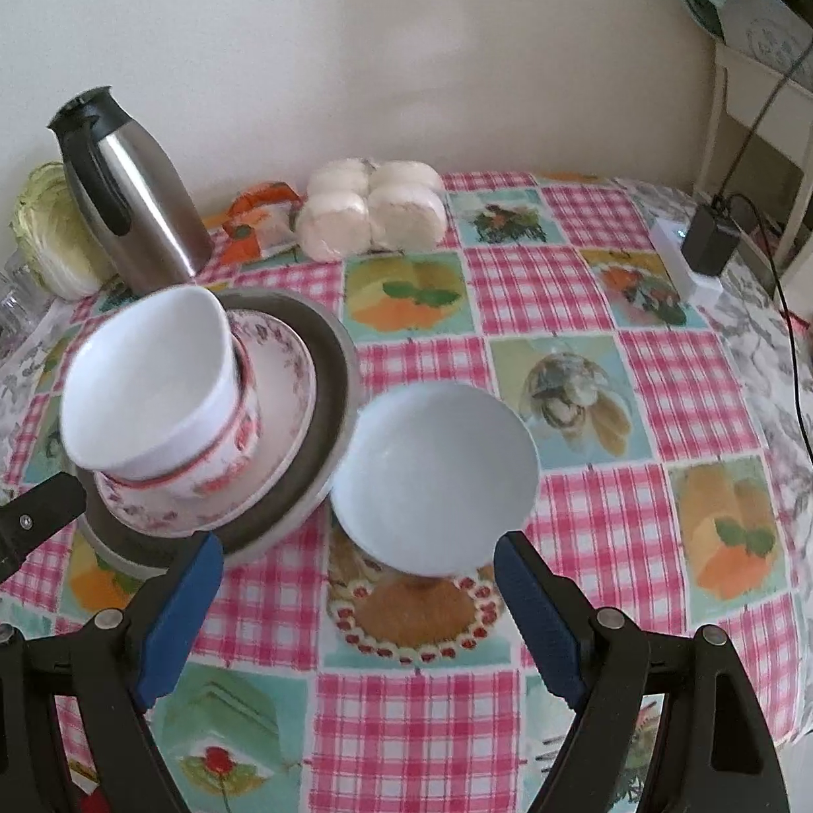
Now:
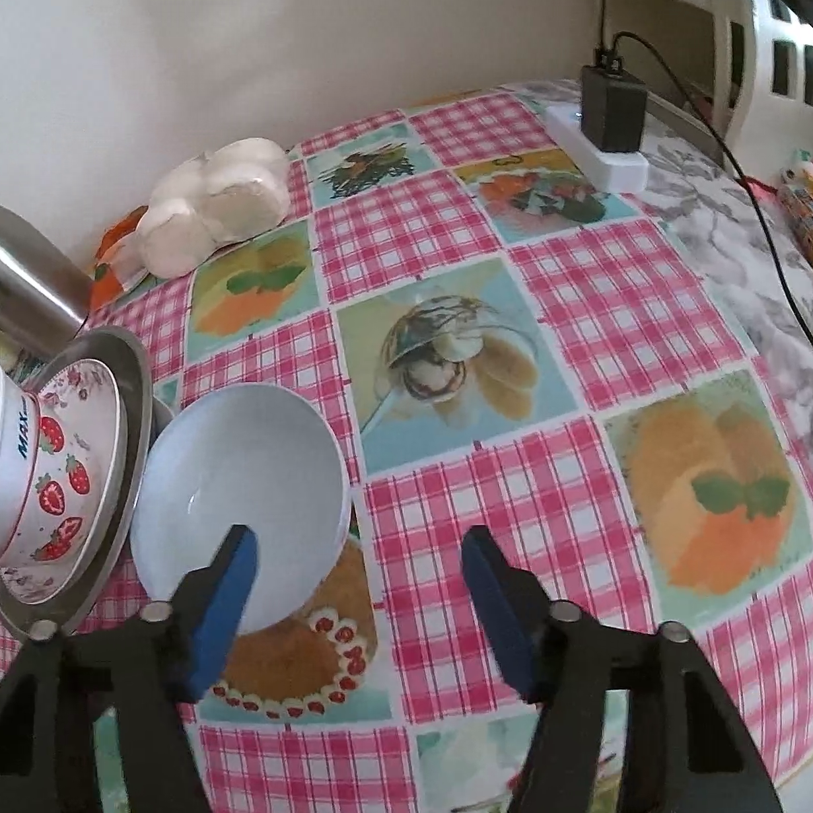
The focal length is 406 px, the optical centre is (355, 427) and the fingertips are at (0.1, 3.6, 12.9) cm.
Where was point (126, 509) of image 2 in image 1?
[333, 460]
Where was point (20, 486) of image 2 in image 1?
[227, 414]
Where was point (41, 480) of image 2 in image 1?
[243, 413]
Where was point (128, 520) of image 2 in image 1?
[336, 469]
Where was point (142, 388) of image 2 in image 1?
[344, 357]
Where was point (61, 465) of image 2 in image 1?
[254, 404]
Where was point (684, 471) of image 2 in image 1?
[711, 513]
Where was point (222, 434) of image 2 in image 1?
[421, 417]
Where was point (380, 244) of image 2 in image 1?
[525, 296]
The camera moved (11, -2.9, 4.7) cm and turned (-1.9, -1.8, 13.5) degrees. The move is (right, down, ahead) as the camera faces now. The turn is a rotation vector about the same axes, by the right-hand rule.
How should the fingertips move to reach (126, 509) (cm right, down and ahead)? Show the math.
In image 1: (333, 460)
Lens distortion: too large to triangulate
Depth by eye ≈ 17.4 cm
Right of the camera ≈ -11.2 cm
Down from the camera ≈ 4.0 cm
Offset = (right, down, depth) - fingertips = (-11.2, 4.0, 17.4) - (0.1, 3.6, 12.9) = (-11.3, 0.4, 4.5) cm
Between the fingers? no
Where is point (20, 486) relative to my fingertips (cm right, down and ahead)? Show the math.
In image 1: (227, 414)
Lens distortion: too large to triangulate
Depth by eye ≈ 15.1 cm
Right of the camera ≈ -16.8 cm
Down from the camera ≈ 2.9 cm
Offset = (right, down, depth) - fingertips = (-16.8, 2.9, 15.1) - (0.1, 3.6, 12.9) = (-16.9, -0.7, 2.2) cm
Between the fingers? no
